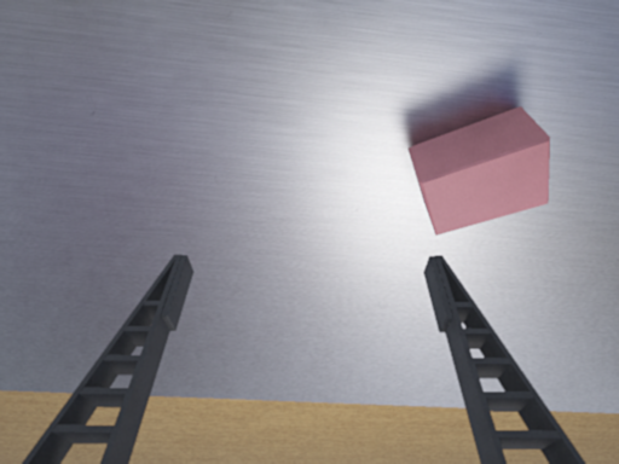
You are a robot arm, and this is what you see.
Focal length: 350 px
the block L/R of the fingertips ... Right
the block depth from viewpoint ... 18cm
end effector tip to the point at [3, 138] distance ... 20cm
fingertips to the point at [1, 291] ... 32cm
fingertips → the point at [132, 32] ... 13cm
